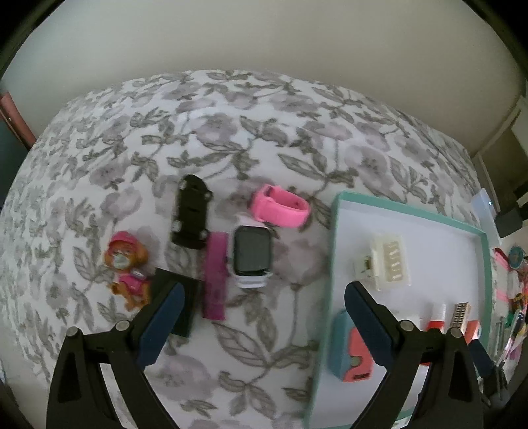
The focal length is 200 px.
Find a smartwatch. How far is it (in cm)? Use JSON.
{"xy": [276, 206], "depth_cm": 15.5}
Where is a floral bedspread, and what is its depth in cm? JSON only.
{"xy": [103, 170], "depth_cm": 22.5}
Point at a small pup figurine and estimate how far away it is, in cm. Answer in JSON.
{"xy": [125, 253], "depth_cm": 15.7}
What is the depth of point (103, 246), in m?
0.186
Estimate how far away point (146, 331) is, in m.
0.064
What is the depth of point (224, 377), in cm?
14.6
